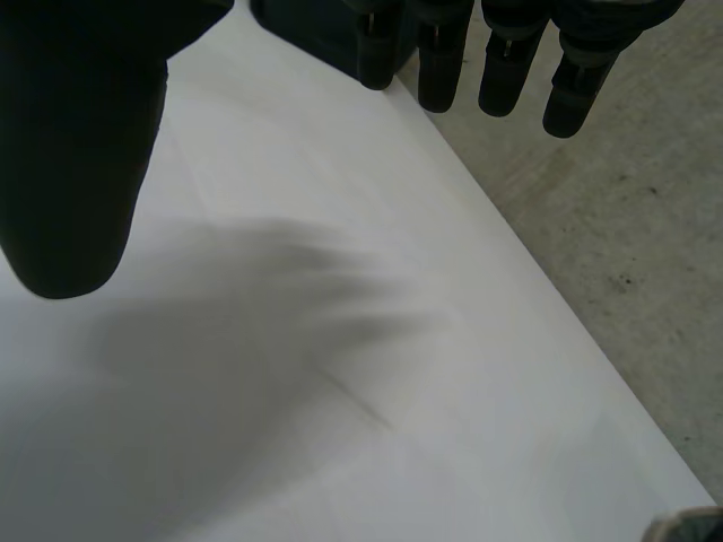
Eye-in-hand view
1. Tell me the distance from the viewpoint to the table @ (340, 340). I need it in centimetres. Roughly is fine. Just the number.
21
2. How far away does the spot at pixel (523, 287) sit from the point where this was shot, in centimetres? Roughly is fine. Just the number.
49
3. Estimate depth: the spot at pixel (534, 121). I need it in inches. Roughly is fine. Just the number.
26
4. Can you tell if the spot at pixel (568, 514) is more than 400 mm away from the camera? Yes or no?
No
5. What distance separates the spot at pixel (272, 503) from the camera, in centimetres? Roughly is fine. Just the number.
14
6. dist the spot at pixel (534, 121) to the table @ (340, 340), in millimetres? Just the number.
572
